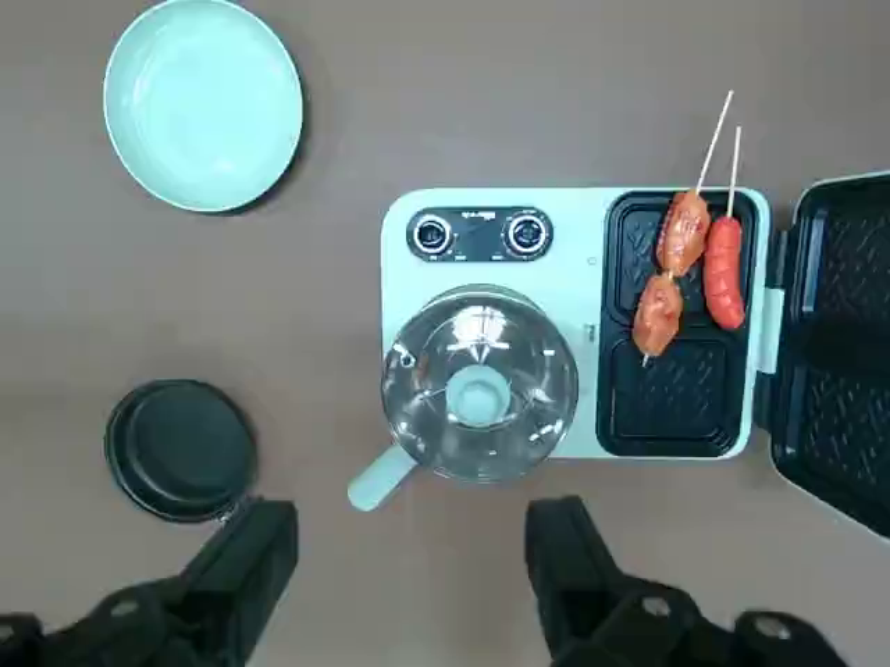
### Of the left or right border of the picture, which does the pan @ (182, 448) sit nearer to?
left

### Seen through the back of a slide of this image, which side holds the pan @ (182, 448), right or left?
right

